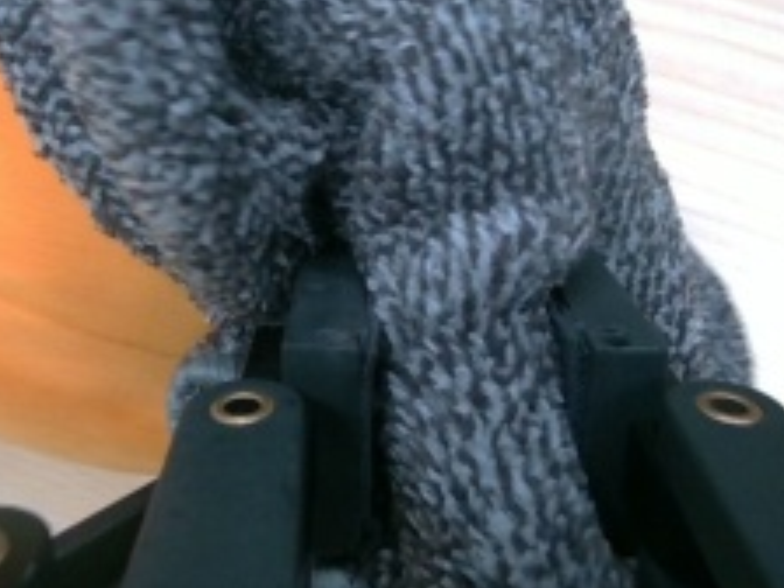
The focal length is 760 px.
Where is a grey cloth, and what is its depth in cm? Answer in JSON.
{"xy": [299, 8], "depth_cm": 7.7}
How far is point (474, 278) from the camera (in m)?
0.076
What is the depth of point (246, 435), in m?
0.066
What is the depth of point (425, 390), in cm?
7.5
